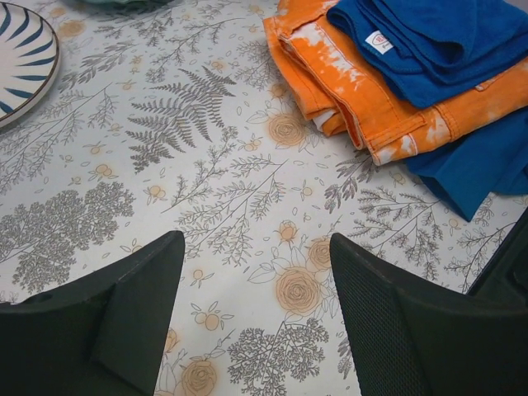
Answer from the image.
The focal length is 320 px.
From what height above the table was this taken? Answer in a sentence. The lens's height over the table is 286 mm.
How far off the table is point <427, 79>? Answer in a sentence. Measured up from the table, point <427, 79> is at 68 mm.
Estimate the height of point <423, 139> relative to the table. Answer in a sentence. Relative to the table, the height of point <423, 139> is 42 mm.
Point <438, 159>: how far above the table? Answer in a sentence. Point <438, 159> is 21 mm above the table.
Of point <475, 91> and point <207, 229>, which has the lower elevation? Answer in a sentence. The one that's lower is point <207, 229>.
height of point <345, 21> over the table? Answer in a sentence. Relative to the table, the height of point <345, 21> is 68 mm.
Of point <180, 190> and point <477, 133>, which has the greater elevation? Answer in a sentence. Of point <180, 190> and point <477, 133>, point <477, 133> is higher.
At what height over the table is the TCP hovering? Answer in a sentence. To bring its tips level with the table, the hand must descend 143 mm.
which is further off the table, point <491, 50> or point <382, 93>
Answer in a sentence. The one that's higher is point <491, 50>.
